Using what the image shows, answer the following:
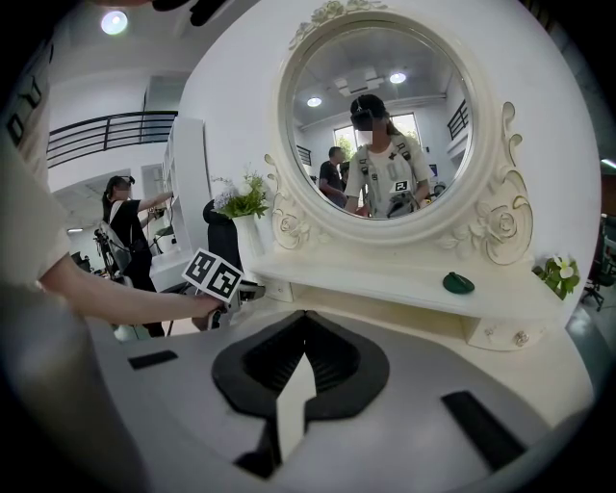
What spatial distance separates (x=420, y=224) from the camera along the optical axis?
9.07 inches

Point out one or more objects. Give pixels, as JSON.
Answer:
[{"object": "round mirror", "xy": [385, 126]}]

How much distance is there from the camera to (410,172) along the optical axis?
24.0cm

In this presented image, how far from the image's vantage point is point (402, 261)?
267 mm

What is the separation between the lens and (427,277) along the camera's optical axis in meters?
0.214

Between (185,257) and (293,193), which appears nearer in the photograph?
(293,193)

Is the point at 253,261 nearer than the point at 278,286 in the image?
No

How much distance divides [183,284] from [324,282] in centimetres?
102.9

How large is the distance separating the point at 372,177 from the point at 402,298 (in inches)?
9.75

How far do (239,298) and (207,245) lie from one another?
3.290 feet

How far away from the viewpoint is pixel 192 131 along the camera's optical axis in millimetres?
810

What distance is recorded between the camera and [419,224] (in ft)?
0.758

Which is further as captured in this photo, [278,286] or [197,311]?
[278,286]

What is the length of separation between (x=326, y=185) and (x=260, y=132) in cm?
29.8

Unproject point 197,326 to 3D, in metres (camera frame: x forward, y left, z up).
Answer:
(0.236, 0.231, -0.177)

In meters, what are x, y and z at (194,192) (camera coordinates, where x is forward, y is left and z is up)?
(0.920, 0.872, 0.390)

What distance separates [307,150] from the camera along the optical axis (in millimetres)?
351

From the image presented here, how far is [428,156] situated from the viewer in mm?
209
